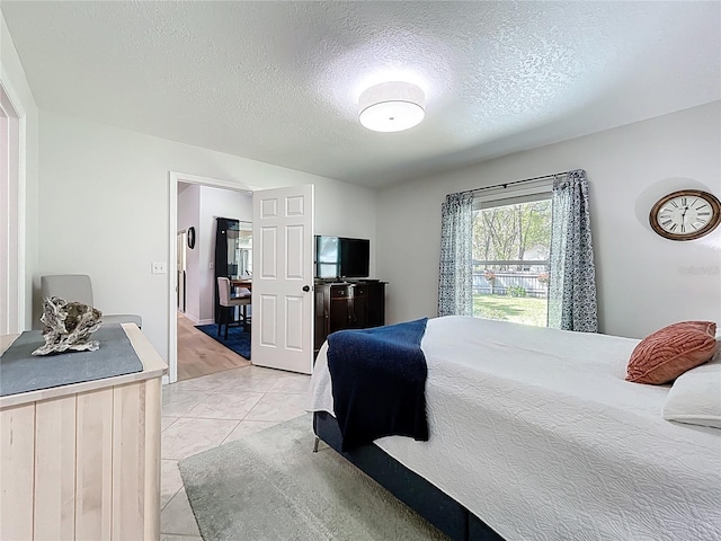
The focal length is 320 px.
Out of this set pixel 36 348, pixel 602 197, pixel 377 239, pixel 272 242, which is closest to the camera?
pixel 36 348

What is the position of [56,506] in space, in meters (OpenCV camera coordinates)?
(-0.79, 0.61, 0.82)

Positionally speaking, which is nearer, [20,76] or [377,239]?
[20,76]

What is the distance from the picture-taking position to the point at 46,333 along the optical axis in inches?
43.0

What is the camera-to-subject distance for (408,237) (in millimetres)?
4633

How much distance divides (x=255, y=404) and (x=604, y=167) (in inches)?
146

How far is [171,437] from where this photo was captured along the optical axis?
2.09m

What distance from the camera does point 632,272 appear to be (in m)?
2.70

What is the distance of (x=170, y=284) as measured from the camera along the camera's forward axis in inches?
124

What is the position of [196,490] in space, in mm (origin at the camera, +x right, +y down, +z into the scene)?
(-823, 1105, 1585)

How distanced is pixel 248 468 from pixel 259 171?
3.13 meters

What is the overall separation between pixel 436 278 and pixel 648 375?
3118 mm

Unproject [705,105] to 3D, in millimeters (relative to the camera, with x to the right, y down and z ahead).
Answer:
(2576, -1231, 2355)

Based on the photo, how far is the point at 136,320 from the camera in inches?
105

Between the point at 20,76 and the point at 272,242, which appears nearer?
the point at 20,76

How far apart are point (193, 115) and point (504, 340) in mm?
2857

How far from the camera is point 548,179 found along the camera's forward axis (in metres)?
3.19

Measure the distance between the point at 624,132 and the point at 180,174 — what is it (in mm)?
4132

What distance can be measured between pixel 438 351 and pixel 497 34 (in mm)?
1678

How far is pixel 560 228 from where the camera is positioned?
302 cm

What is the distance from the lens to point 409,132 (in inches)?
114

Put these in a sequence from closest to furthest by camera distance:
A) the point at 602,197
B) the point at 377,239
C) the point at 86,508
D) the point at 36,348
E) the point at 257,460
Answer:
the point at 86,508
the point at 36,348
the point at 257,460
the point at 602,197
the point at 377,239

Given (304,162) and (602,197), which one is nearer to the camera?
(602,197)
